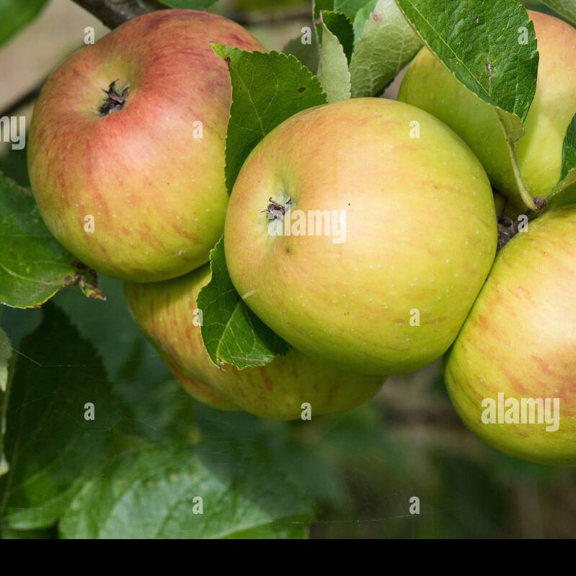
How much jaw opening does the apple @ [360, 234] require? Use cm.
I'd estimate 7.7 centimetres.
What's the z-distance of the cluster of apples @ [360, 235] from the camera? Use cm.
About 36.8 centimetres.
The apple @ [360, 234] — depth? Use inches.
That's 14.5 inches.
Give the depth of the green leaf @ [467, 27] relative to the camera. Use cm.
It's 38.1 centimetres away.
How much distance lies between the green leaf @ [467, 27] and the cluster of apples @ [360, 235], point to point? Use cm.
I get 6.7 centimetres.
